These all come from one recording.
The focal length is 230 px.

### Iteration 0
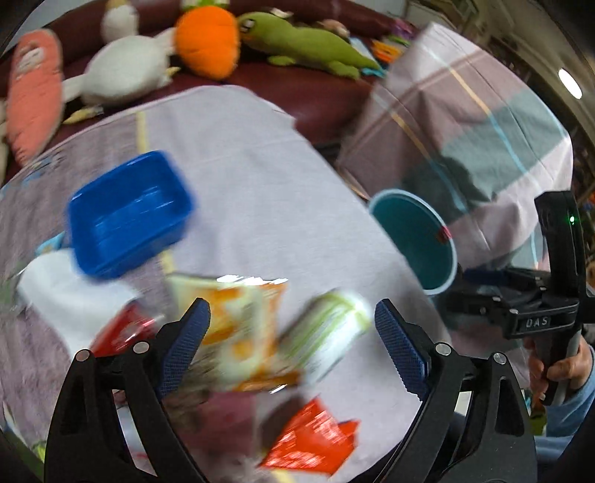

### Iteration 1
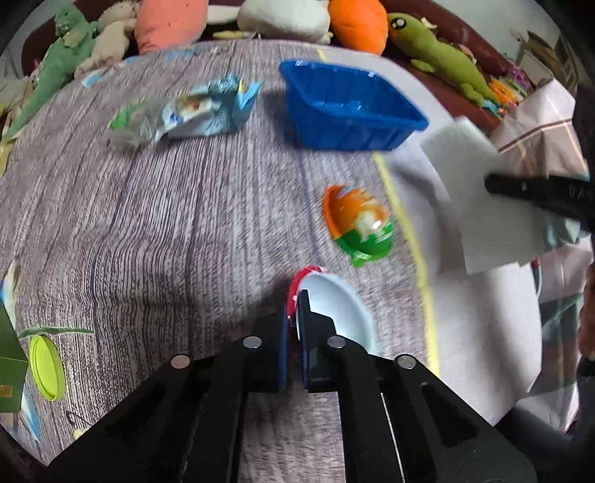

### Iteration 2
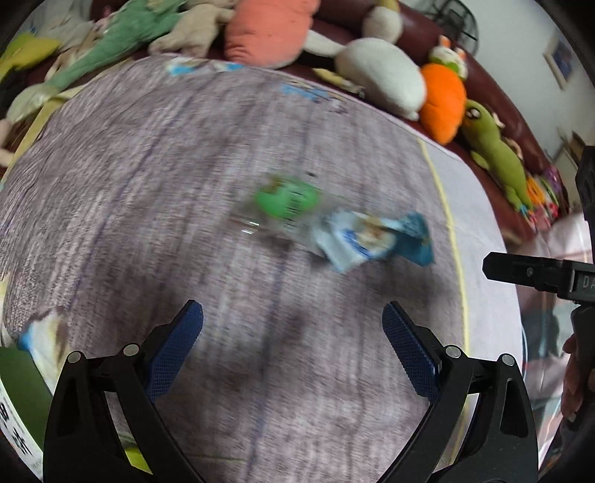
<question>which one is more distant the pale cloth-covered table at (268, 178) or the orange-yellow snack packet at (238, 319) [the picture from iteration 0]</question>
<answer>I think the pale cloth-covered table.</answer>
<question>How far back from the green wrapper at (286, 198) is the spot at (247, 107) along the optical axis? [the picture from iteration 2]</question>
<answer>Estimated 4.2 in.</answer>
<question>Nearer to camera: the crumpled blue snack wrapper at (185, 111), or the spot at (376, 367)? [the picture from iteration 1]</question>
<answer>I'd say the spot at (376, 367).</answer>
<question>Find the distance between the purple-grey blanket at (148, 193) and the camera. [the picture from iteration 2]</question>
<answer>About 7.0 in.</answer>
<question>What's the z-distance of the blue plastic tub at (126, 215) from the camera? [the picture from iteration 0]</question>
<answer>Around 9.2 in.</answer>
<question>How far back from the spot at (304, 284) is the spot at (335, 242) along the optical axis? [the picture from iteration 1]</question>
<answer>The gap is 1.6 in.</answer>
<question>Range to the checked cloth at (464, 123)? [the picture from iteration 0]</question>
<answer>Roughly 13.4 in.</answer>
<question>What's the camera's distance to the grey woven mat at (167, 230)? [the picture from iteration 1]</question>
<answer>Close to 5.9 in.</answer>
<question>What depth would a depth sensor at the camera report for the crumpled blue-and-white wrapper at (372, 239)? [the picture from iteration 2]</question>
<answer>The crumpled blue-and-white wrapper at (372, 239) sits about 7.0 in away.</answer>
